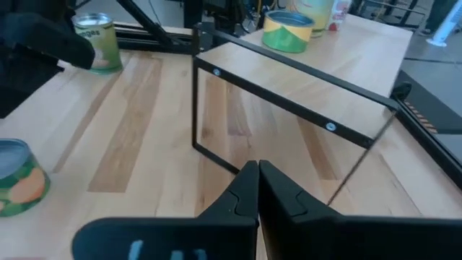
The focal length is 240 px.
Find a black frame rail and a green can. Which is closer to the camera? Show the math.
Black frame rail: pixel (349, 133), depth ≈ 20.2 cm
Green can: pixel (24, 180), depth ≈ 24.6 cm
Depths: 20.2 < 24.6
Closer: black frame rail
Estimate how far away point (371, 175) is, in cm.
35.8
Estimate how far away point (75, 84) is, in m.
0.448
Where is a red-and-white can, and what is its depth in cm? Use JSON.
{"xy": [336, 14], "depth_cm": 37.7}
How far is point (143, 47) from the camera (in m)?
0.578
